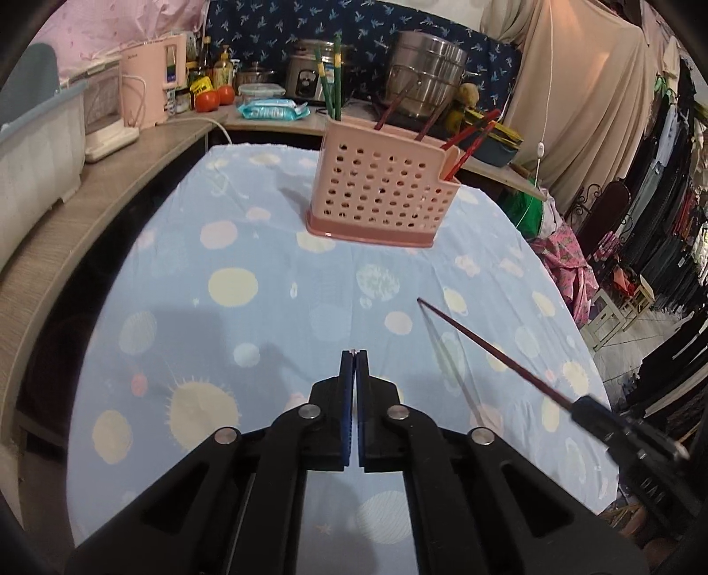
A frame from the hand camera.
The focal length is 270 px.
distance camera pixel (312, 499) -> Its depth is about 152 millimeters.
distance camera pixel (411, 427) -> Its depth is about 69 millimeters.
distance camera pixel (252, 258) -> Its depth is about 291 millimeters.
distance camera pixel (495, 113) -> Its depth is about 224 millimeters.
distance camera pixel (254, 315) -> Its depth is about 246 millimeters.
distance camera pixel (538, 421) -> Its depth is about 228 millimeters.
